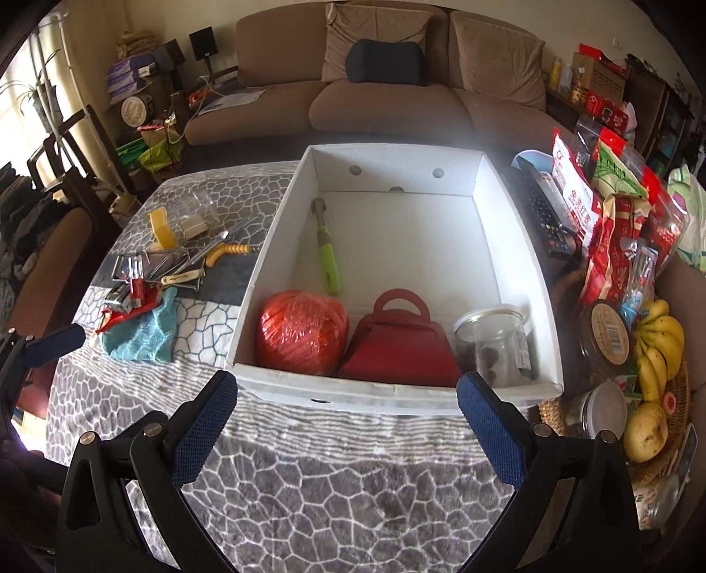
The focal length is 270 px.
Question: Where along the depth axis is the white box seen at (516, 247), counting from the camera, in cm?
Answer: 29.6 centimetres

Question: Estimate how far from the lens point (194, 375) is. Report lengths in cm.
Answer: 31.5 centimetres

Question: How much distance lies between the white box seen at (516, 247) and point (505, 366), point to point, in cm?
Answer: 15.9 centimetres

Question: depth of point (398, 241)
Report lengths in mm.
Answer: 418 millimetres

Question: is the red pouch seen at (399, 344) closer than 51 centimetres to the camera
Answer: yes

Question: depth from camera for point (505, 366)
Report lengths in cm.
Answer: 22.9 centimetres

